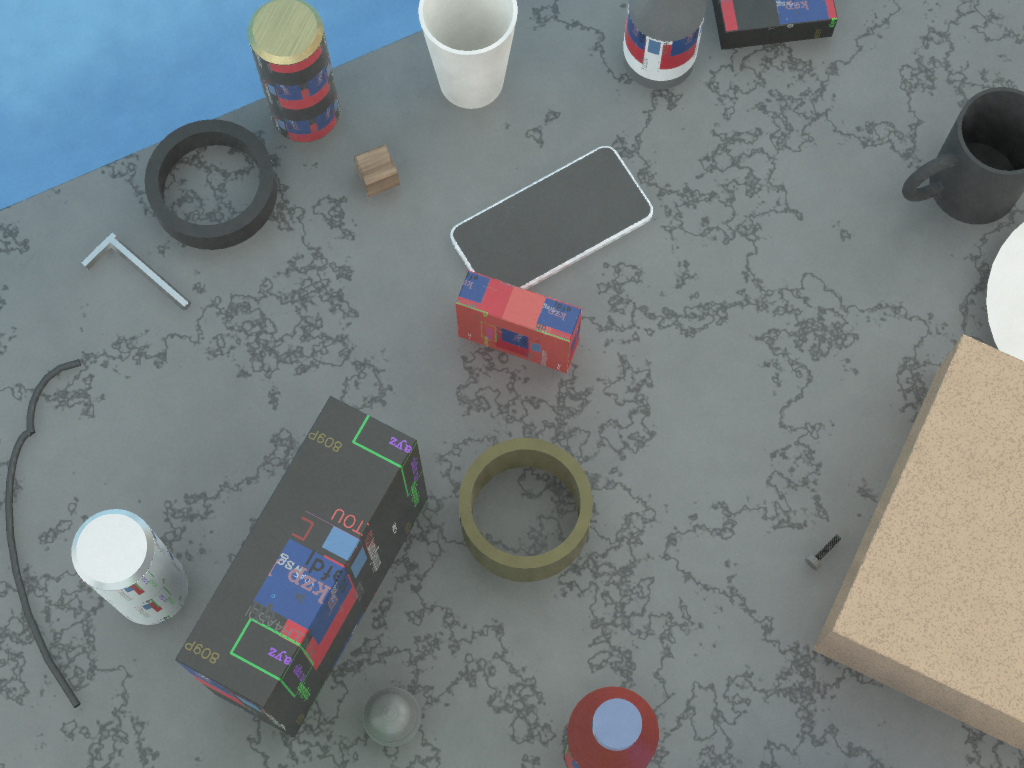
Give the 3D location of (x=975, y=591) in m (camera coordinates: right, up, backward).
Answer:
(0.307, -0.137, -1.193)

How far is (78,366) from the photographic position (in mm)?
1323

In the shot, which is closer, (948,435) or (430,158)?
(948,435)

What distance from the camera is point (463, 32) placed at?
1.37 m

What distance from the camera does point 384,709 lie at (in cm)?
121.1

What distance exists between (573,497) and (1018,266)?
373 mm

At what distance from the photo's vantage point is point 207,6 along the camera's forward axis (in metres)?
1.53

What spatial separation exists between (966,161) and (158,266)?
59.6 centimetres

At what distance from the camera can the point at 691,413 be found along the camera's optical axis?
1314 mm

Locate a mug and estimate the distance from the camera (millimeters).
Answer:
(964, 174), 1298 millimeters

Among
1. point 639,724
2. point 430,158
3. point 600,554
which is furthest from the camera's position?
point 430,158

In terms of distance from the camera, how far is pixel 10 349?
1.33m

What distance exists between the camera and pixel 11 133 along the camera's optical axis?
1.57 meters

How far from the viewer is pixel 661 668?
1.26 metres

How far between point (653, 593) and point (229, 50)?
65.7cm

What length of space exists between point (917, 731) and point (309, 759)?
1.376 ft

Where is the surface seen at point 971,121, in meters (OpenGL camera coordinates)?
(0.340, 0.194, -1.334)

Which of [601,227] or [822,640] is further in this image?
[601,227]
